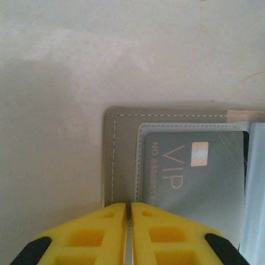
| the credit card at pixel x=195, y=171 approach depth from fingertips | 0.013 m |
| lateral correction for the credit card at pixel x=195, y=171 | right |
